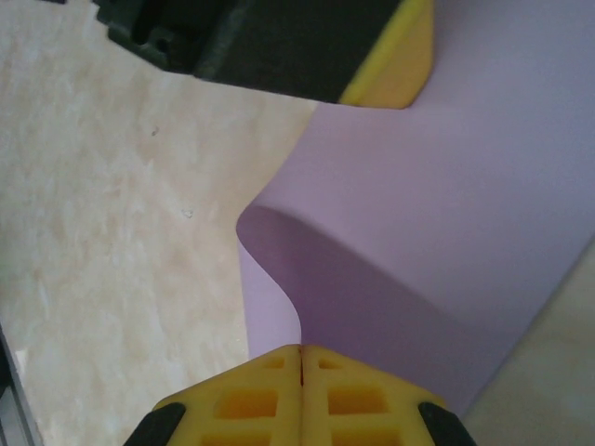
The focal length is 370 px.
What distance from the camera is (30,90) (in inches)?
12.16

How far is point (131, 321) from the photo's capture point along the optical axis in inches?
7.40

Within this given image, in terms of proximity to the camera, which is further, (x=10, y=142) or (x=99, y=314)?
(x=10, y=142)

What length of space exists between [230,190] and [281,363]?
0.318 feet

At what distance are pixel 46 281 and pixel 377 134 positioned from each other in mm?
242

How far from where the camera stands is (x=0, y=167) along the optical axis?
32.2 centimetres

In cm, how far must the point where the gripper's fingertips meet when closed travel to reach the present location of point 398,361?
3.7

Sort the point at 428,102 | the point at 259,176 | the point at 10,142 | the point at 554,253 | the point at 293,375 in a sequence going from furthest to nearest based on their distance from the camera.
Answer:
1. the point at 10,142
2. the point at 259,176
3. the point at 428,102
4. the point at 554,253
5. the point at 293,375

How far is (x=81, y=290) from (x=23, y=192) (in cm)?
12.9

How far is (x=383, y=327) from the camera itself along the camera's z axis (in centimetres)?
11.7

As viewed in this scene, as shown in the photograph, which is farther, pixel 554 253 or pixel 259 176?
pixel 259 176

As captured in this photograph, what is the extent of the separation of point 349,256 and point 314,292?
0.019 m

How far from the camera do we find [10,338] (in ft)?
0.866

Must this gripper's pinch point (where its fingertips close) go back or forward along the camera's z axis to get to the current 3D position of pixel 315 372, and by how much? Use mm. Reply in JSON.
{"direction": "back", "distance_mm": 18}

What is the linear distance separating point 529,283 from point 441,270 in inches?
0.90

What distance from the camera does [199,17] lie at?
0.252 ft

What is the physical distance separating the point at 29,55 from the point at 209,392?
384mm

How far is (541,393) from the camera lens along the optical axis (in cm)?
9.2

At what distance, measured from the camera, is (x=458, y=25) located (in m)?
0.116

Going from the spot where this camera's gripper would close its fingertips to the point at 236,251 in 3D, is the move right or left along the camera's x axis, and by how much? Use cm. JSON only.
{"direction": "left", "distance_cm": 2.6}

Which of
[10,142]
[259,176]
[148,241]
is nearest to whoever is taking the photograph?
[259,176]

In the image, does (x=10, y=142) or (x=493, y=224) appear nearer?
(x=493, y=224)

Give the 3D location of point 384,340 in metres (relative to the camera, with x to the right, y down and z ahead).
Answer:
(0.028, 0.036, 0.116)

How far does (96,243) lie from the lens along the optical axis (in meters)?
0.217

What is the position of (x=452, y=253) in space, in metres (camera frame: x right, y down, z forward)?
(0.046, 0.008, 0.108)

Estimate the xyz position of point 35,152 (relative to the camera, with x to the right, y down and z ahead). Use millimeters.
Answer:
(-206, -58, 285)

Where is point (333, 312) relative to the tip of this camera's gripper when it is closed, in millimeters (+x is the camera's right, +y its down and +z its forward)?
(12, -5, 34)
